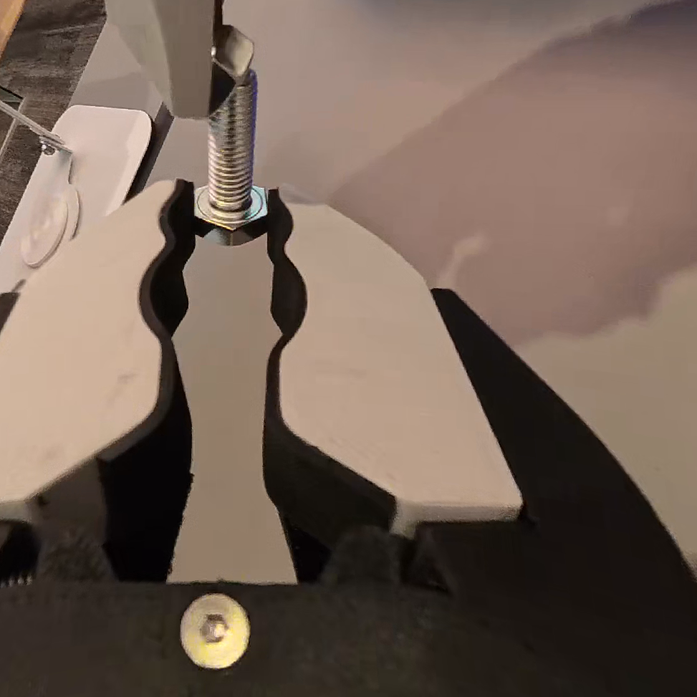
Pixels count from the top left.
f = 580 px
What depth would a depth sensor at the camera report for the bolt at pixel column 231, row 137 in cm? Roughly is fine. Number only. 11
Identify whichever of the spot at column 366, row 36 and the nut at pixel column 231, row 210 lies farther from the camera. spot at column 366, row 36
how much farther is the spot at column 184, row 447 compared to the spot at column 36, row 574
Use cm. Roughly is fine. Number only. 22
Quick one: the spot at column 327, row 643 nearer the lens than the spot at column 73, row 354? Yes
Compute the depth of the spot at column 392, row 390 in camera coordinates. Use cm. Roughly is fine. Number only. 8
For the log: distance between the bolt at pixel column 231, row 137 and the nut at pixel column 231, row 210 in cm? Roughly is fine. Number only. 2
